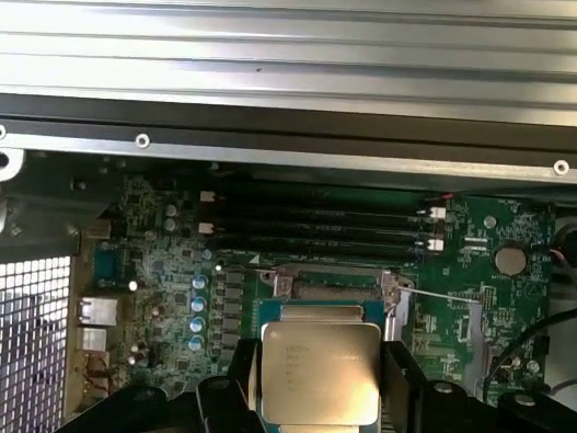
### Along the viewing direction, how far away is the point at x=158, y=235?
29.9 centimetres

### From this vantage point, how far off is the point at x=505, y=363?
27.3 centimetres

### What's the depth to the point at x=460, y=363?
28.8 centimetres

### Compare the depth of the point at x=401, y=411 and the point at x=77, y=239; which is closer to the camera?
The point at x=401, y=411

